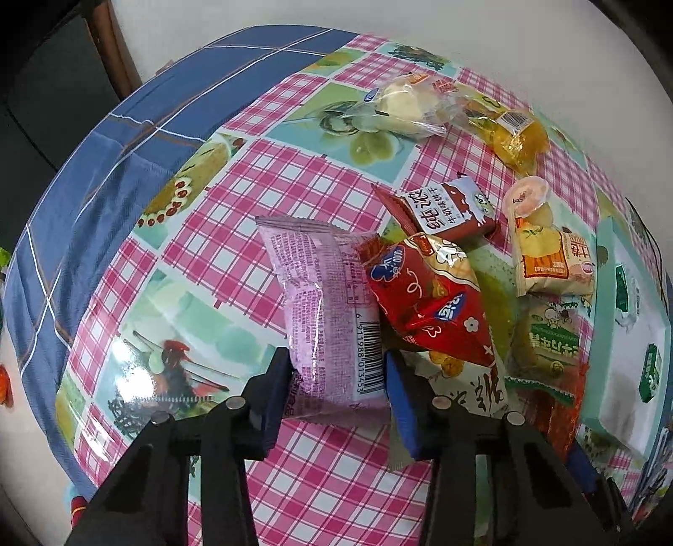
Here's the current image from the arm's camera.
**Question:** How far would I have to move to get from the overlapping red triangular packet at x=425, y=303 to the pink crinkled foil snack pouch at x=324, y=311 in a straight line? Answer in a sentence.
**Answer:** The estimated distance from the pink crinkled foil snack pouch at x=324, y=311 to the overlapping red triangular packet at x=425, y=303 is 3.9 cm.

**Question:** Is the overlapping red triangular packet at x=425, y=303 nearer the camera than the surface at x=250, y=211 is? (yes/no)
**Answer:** yes

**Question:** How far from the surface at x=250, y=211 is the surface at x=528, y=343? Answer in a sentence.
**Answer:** The real-world distance between the surface at x=528, y=343 and the surface at x=250, y=211 is approximately 19.8 cm.

